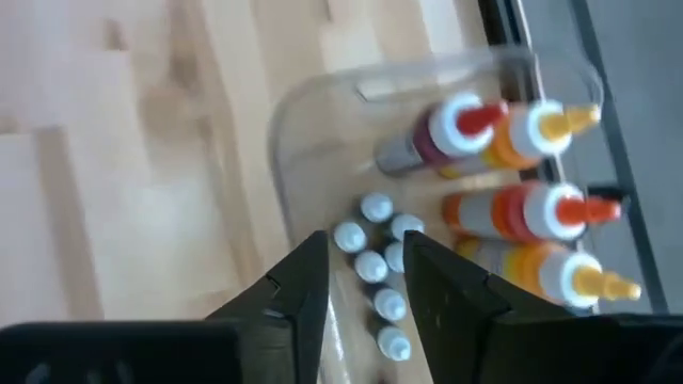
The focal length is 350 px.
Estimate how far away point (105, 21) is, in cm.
22.9
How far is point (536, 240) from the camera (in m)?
0.192
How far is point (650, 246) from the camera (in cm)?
35.2
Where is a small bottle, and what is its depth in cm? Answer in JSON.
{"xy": [392, 339], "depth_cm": 22.8}
